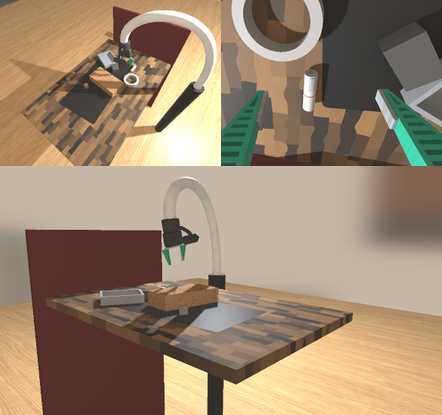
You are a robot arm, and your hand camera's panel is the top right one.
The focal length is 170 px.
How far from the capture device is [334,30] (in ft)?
0.69

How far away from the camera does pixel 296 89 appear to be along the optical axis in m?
0.27

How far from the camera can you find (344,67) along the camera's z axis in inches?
9.50

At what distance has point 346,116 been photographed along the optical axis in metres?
0.30

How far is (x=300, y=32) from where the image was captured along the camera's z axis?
21.2cm

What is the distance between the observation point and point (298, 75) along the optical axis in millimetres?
251

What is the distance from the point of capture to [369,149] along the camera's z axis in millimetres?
347

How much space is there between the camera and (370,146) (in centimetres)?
34.2
